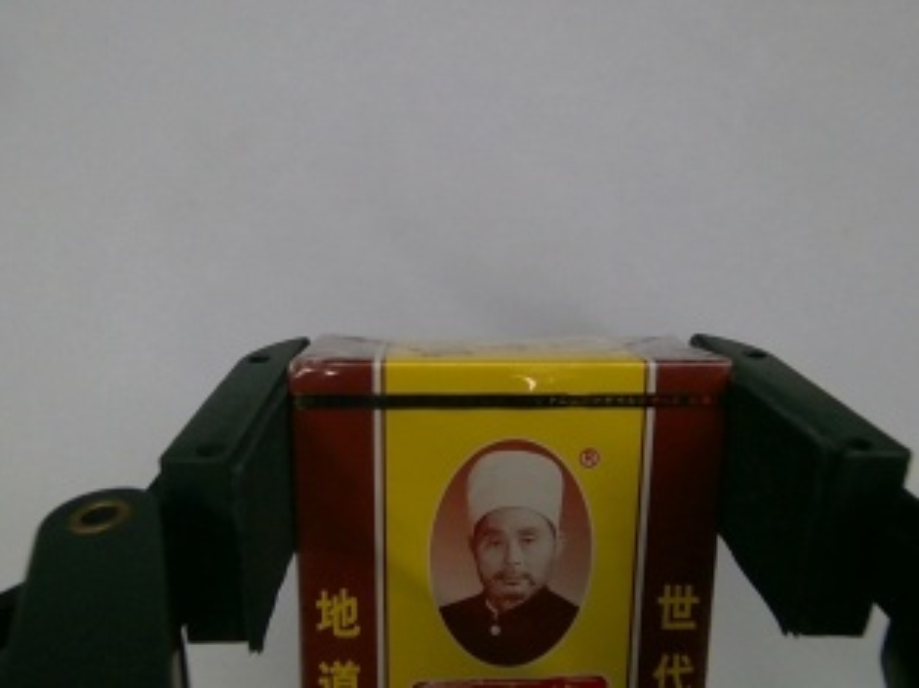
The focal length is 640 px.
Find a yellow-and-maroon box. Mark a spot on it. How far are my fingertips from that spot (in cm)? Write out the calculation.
Where the fingertips would meet: pixel (494, 373), depth ≈ 11.2 cm
Yellow-and-maroon box: pixel (507, 464), depth ≈ 8.0 cm
Ahead = object depth - fingertip depth = 8.0 - 11.2 = -3.2 cm
Right of the fingertips ≈ -0.1 cm
Down from the fingertips ≈ 1.0 cm
Distance = √(ahead² + right² + down²) = √((-3.2)² + (-0.1)² + 1.0²) = 3.4 cm
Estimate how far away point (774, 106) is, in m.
0.21
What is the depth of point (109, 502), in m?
0.07
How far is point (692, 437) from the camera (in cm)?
8.1
